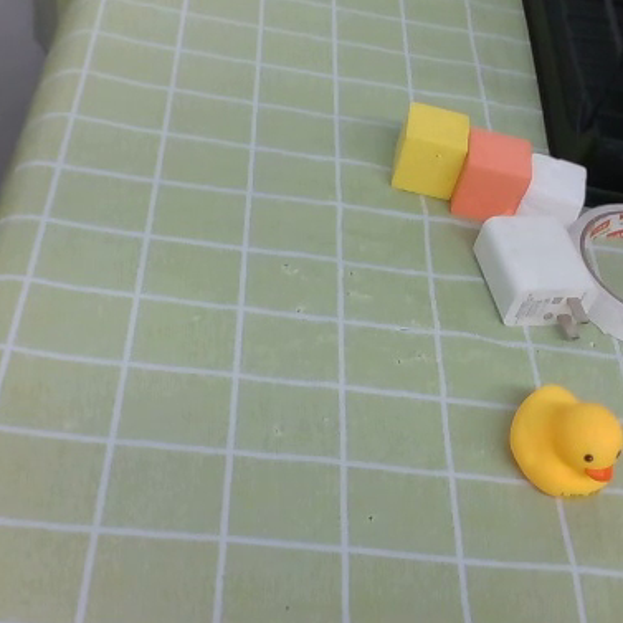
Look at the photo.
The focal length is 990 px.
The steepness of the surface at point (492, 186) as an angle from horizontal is 87°.
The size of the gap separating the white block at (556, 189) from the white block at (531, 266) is 2.2 centimetres.
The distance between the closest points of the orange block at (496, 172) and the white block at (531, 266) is 2.1 centimetres.
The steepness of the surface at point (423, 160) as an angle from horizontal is 86°.
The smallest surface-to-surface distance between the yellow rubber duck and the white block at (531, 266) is 5.2 centimetres.
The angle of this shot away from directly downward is 43°.
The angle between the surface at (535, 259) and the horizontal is 2°.
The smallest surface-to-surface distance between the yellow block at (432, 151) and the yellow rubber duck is 14.0 centimetres.
